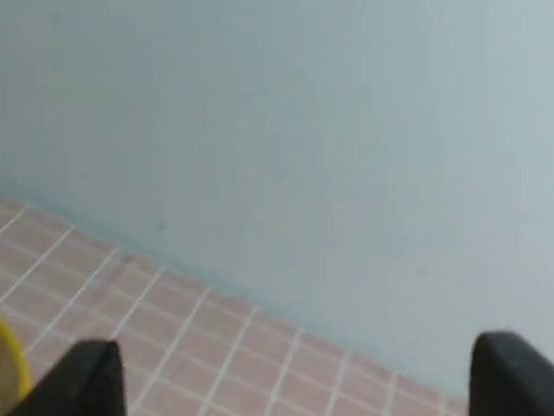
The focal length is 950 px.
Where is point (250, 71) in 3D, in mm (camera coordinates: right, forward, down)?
(-22, 799, -115)

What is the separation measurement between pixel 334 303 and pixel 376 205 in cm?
11.1

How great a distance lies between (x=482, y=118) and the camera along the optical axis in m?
0.765

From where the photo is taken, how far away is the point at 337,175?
2.697 ft

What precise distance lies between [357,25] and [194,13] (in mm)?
139

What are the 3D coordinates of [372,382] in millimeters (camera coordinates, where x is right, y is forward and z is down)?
(85, 861, 156)

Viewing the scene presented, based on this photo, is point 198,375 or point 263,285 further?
point 263,285

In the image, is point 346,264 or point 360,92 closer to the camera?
point 360,92

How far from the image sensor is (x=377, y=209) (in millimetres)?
827

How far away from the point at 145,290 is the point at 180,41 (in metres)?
0.229

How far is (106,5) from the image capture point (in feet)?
2.645

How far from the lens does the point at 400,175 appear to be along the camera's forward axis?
2.645ft

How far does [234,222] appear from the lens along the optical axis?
871 millimetres

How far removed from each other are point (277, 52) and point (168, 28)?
9.7cm

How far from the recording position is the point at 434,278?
33.25 inches

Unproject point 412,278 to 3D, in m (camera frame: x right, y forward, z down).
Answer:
(0.120, 0.850, 0.062)

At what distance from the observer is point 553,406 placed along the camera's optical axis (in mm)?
96

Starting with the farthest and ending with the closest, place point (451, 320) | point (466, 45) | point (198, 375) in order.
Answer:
point (451, 320) → point (198, 375) → point (466, 45)

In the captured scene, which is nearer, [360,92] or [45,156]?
[360,92]

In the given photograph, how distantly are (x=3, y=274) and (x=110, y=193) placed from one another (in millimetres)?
128

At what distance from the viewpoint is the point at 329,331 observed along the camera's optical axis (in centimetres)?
89.4

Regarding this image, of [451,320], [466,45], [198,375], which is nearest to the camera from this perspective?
[466,45]

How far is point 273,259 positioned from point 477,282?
0.183 meters
